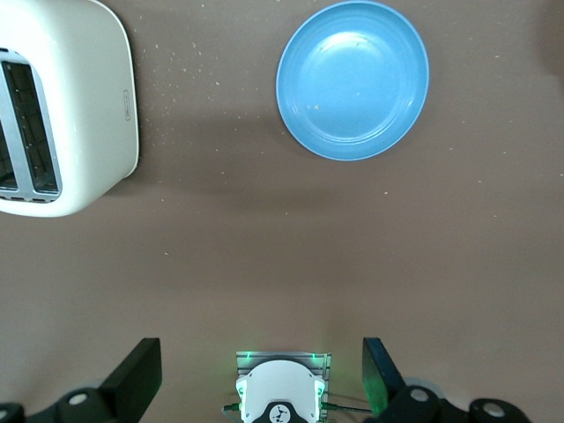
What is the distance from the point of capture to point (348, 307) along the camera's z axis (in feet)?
2.11

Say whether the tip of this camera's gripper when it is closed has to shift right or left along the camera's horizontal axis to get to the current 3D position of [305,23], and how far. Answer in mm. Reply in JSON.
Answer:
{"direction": "right", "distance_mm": 35}

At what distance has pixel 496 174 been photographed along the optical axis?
52.5 cm

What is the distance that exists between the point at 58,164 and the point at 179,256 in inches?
10.87

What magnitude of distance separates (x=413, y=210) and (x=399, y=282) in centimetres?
14.5

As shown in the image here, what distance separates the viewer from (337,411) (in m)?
0.78

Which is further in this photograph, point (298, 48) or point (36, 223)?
point (36, 223)

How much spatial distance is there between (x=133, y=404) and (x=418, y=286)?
58.4 cm

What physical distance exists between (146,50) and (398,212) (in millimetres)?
436

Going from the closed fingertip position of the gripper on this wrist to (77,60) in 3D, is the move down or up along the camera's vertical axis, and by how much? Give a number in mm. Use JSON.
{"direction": "up", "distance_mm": 210}

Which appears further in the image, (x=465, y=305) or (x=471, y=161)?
(x=465, y=305)

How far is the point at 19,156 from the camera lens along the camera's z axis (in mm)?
342

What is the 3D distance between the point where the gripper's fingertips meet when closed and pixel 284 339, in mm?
545

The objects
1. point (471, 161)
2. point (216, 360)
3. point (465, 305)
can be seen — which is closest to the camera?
point (471, 161)

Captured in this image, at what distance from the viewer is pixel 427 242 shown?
1.900 ft

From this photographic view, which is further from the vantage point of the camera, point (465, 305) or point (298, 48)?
point (465, 305)

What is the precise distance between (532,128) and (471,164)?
0.10m

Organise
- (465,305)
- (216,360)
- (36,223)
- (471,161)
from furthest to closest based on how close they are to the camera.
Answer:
(216,360), (465,305), (36,223), (471,161)

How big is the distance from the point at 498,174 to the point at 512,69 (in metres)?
0.15

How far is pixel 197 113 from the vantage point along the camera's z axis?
0.48 m

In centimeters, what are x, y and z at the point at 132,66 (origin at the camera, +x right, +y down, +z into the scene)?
(-20.2, -19.8, 45.0)

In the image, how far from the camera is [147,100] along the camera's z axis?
47.1cm

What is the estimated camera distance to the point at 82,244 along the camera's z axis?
0.57 metres

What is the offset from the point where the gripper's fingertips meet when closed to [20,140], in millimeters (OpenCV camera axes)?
(-252, -136, 172)

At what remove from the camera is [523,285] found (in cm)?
62.3

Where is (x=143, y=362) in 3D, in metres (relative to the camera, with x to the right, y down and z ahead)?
(-0.055, 0.057, 0.131)

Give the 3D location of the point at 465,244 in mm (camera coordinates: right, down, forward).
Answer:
(310, 50, 582)
